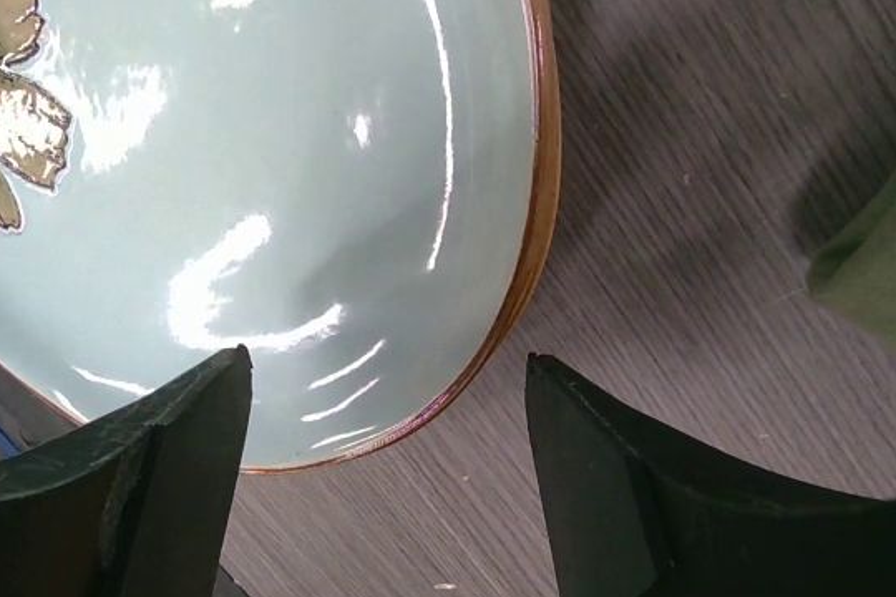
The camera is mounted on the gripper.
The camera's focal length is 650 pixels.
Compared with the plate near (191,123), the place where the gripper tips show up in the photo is lower.
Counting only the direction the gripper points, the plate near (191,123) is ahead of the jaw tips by 5 cm.
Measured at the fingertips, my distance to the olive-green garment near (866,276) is 9 cm.
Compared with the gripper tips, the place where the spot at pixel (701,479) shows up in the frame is lower.
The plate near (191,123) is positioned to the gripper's left.
